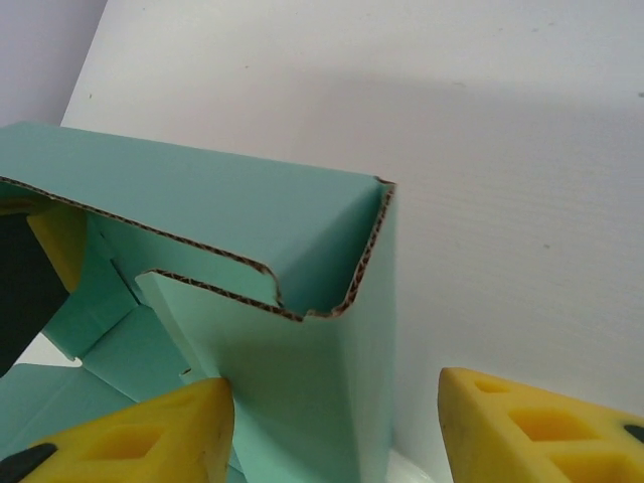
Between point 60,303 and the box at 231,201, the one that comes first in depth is the box at 231,201.
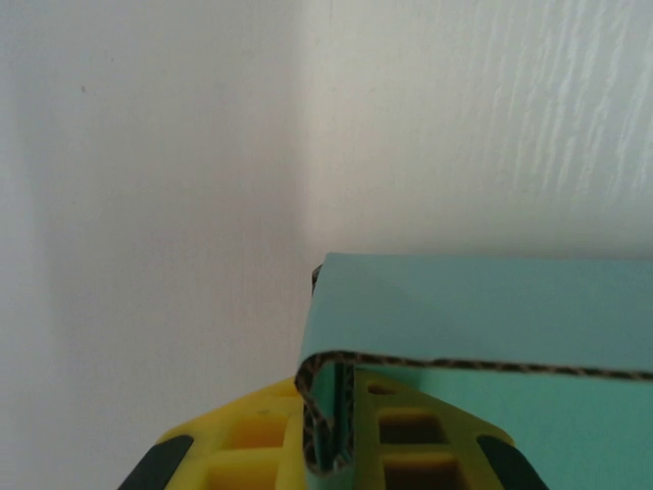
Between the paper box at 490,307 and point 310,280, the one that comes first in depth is the paper box at 490,307.
